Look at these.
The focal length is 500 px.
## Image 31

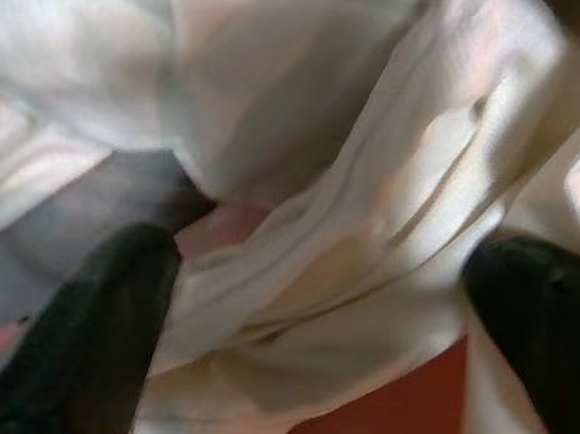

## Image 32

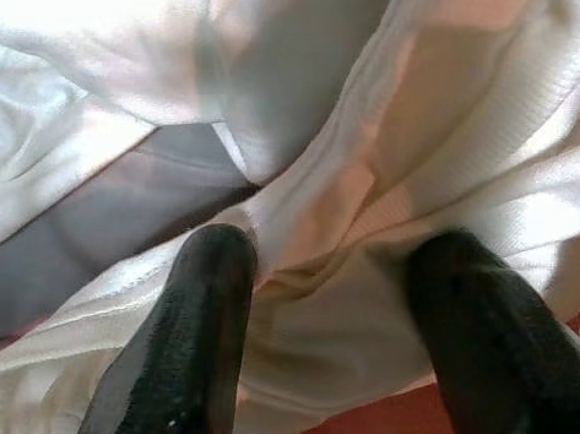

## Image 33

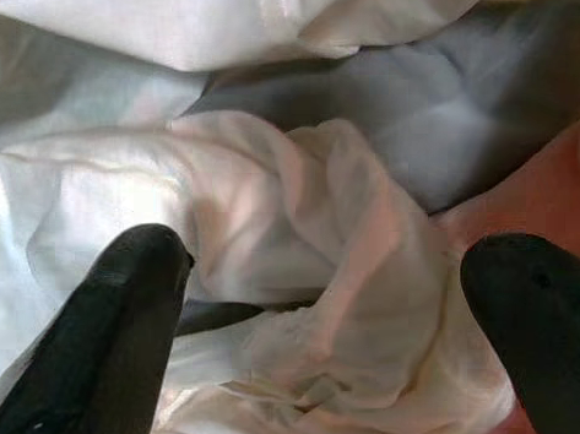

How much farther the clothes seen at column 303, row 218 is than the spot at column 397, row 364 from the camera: 2.3 centimeters.
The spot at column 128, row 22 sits 16.1 centimeters from the camera.
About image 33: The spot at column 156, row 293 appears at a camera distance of 8.2 centimeters.
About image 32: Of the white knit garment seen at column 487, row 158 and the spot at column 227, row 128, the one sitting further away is the spot at column 227, row 128.
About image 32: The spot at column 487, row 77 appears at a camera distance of 8.0 centimeters.
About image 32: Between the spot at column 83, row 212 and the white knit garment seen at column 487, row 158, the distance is 13.8 centimeters.
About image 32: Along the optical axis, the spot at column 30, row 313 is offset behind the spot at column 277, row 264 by 9.0 centimeters.
